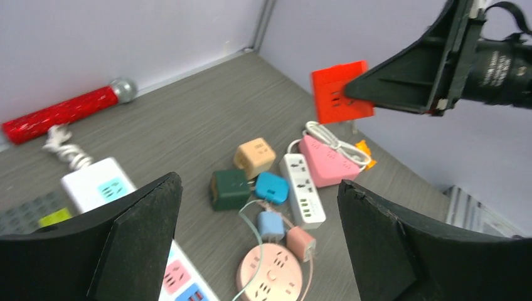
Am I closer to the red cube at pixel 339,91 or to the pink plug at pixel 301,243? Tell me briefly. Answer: The red cube — that one's closer.
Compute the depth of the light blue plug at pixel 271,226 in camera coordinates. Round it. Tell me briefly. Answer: Close to 47 cm.
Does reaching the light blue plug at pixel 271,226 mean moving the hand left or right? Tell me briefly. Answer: That's right.
